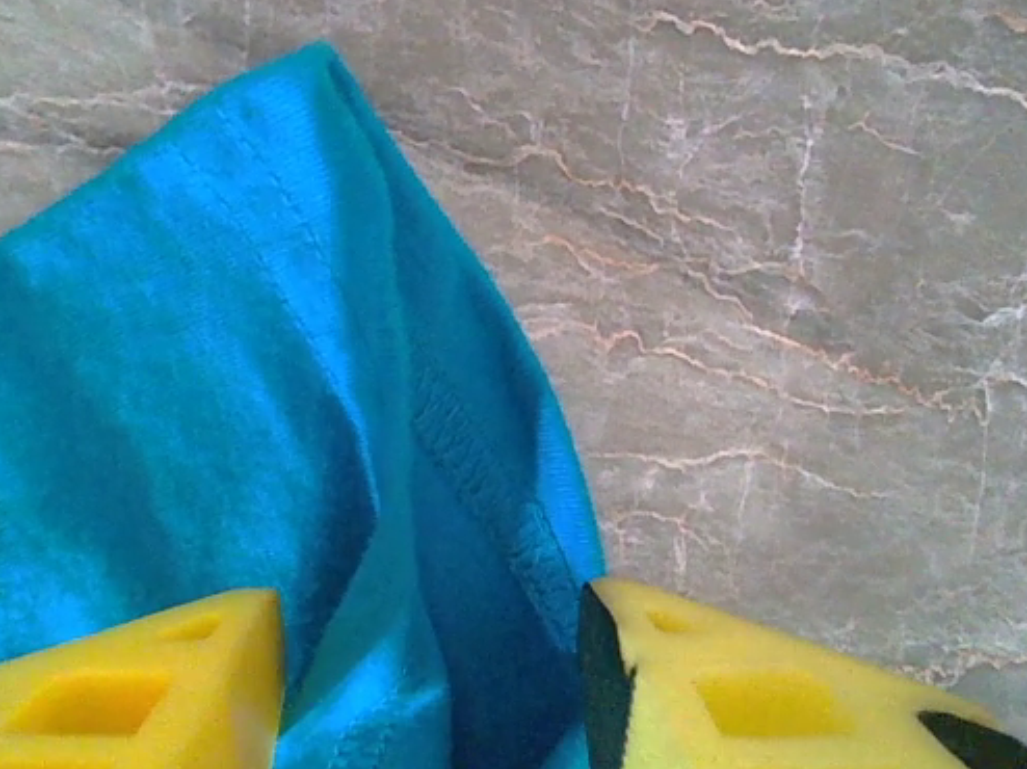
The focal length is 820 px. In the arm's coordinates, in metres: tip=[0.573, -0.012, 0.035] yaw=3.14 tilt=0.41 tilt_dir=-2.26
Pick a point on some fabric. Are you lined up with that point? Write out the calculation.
Fabric: at (238, 370)
Going straight down, the gripper lands at: (422, 610)
Offset right in the image ~ -0.020 m
Offset up in the image ~ 0.029 m
Image right, in the arm's axes = (cos(yaw), sin(yaw)) = (cos(3.14), sin(3.14)) = (-1.000, 0.002)
Image up, in the arm's axes = (-sin(yaw), cos(yaw)) = (-0.002, -1.000)
Move = offset right * image right + offset up * image up = -0.020 * (-1.000, 0.002) + 0.029 * (-0.002, -1.000) = (0.020, -0.029) m
New position = tip + move = (0.573, -0.012) + (0.020, -0.029) = (0.593, -0.041) m
Distance to move = sqrt(0.020**2 + (-0.029)**2) = 0.035 m
Lined up (within 0.02 m)? 0.035 >= 0.02, so no
